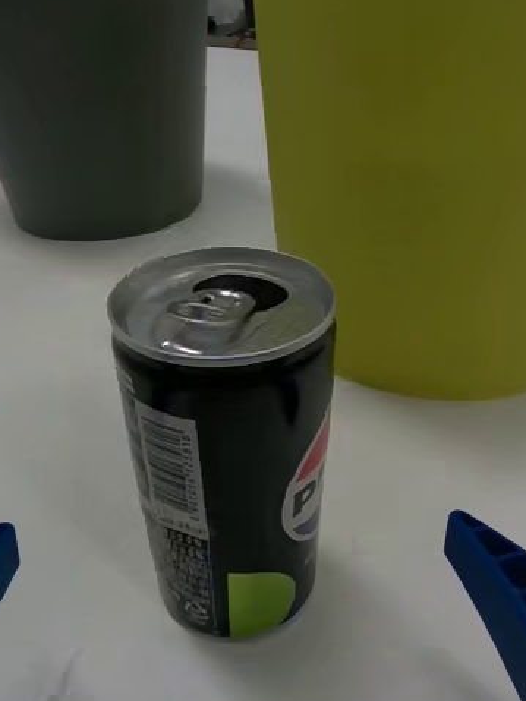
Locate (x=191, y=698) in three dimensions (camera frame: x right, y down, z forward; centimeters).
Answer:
(-1.9, 9.4, 15.0)

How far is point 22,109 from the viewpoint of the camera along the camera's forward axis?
367 mm

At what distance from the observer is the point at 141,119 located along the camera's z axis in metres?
0.382

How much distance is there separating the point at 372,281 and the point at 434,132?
0.065m

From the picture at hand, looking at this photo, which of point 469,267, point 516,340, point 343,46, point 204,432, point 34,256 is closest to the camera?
point 204,432

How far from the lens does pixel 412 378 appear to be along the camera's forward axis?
0.263 metres

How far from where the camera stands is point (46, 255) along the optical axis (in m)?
0.404

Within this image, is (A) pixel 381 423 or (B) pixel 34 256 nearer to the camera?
(A) pixel 381 423

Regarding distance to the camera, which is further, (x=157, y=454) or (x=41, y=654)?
(x=41, y=654)

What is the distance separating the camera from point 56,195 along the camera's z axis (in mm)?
402

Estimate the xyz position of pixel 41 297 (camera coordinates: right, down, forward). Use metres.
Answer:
(-0.137, -0.033, 0.351)

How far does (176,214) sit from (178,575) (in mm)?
336

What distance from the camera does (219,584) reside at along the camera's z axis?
0.491 ft

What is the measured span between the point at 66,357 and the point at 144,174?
0.555ft

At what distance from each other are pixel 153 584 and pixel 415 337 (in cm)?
14.6

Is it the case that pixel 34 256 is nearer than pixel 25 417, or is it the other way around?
pixel 25 417

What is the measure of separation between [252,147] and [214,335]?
53.0 cm

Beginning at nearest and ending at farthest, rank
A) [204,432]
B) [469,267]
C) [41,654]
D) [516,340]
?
[204,432] → [41,654] → [469,267] → [516,340]

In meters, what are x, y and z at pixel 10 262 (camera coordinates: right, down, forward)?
(-0.176, -0.062, 0.394)

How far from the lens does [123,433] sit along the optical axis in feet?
0.802

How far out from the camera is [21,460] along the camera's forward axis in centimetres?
22.8

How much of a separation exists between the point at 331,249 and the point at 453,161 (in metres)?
0.062

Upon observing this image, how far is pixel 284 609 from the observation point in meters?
0.165
